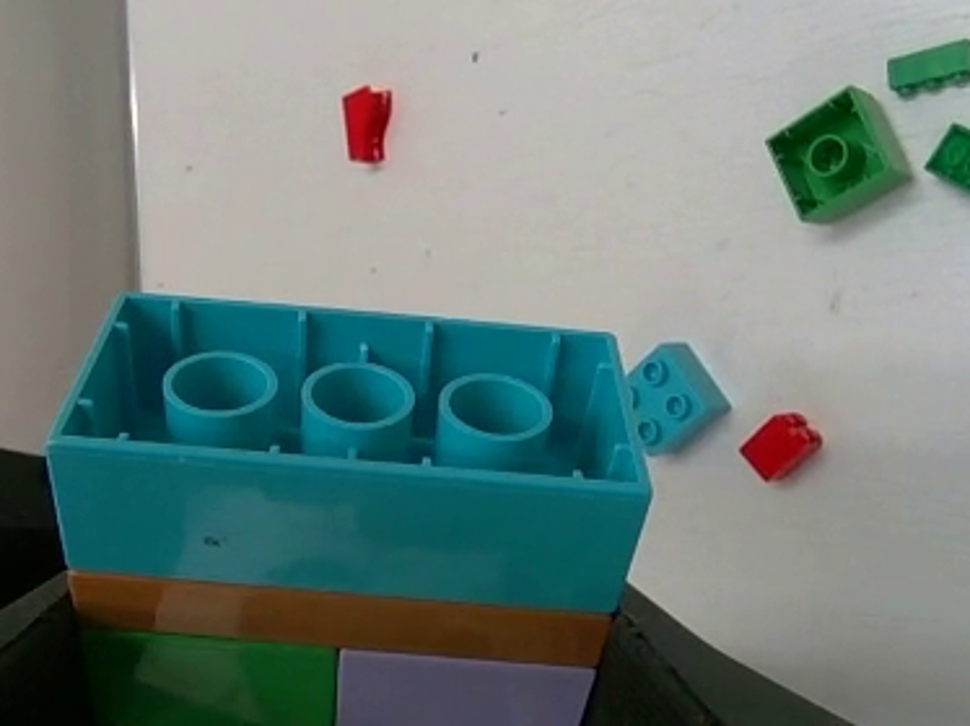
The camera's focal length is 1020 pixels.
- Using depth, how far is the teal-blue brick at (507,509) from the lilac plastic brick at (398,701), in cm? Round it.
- ~3cm
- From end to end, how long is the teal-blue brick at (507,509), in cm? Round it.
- ~6cm
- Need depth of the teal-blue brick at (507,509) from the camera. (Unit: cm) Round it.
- ~11cm
